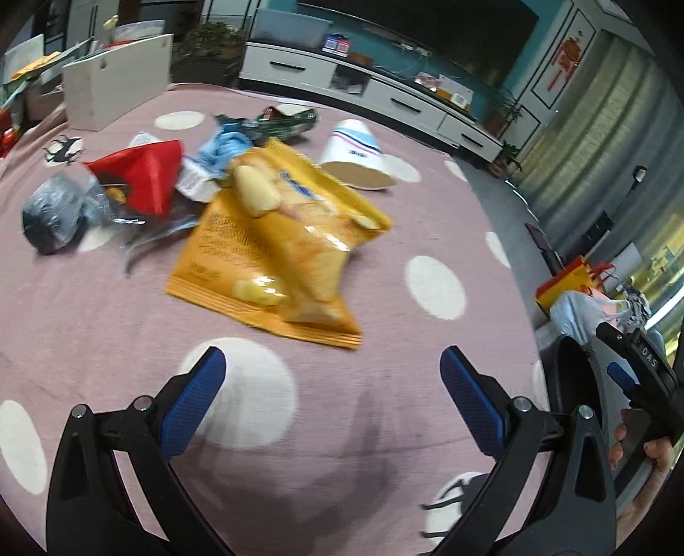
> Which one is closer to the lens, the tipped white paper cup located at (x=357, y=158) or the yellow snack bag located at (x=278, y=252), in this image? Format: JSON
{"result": "yellow snack bag"}
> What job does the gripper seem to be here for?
Clearing litter off a table
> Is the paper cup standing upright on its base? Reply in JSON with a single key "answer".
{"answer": "no"}
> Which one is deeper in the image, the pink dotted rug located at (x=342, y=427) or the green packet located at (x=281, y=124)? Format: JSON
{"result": "green packet"}
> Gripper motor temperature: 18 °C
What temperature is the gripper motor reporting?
The gripper motor is at 18 °C.
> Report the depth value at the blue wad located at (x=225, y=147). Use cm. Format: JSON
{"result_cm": 19.4}
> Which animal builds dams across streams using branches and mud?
The beaver
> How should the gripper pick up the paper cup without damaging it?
Gently, without squeezing hard
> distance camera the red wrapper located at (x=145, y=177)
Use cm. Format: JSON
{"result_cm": 12.5}
